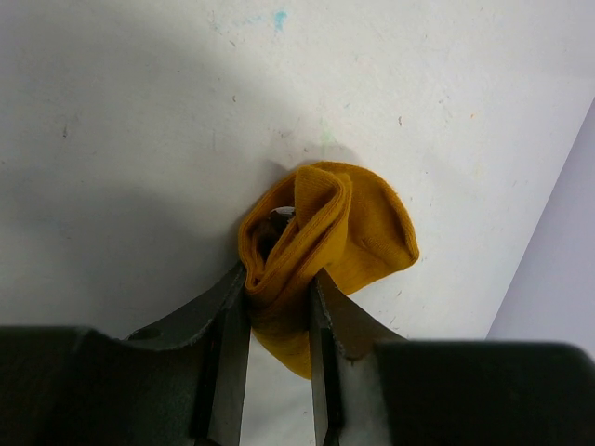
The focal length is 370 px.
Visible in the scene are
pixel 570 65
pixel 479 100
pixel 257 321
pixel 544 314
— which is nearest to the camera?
pixel 257 321

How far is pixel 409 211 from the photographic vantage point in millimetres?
256

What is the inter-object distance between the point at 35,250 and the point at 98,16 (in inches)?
2.50

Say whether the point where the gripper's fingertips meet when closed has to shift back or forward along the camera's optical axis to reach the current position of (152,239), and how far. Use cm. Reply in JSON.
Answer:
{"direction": "back", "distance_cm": 2.8}

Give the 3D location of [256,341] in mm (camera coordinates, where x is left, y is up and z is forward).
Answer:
(20, -58, 182)

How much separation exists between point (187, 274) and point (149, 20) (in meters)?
0.084

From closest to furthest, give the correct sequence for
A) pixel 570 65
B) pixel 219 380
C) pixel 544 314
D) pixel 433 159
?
pixel 219 380 → pixel 433 159 → pixel 570 65 → pixel 544 314

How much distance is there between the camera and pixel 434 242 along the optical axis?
313 mm

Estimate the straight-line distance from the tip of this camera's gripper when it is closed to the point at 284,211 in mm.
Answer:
24

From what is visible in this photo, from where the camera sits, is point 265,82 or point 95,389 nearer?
point 95,389

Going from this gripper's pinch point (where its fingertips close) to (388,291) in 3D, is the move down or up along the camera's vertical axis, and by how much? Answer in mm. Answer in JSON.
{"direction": "down", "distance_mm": 33}

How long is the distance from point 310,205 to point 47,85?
83 millimetres

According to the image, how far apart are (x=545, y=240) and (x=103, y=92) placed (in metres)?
0.790

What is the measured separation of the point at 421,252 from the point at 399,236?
13.5cm

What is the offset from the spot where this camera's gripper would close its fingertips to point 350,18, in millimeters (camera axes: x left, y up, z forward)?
(-29, 105, 2)

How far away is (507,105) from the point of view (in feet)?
1.070

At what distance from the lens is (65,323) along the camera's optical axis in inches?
4.36

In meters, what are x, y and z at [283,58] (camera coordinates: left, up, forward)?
(0.005, 0.062, 0.134)

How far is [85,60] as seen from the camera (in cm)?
9.1

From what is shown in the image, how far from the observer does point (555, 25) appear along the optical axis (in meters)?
0.345

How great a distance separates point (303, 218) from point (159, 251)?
0.052 m

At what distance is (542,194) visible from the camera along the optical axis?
23.42 inches

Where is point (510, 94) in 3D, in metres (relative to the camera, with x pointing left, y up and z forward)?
(-0.194, 0.118, 0.324)

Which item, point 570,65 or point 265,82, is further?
point 570,65

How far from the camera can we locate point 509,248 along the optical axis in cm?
55.2

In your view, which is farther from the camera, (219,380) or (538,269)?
(538,269)

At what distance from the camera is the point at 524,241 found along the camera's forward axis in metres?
0.628
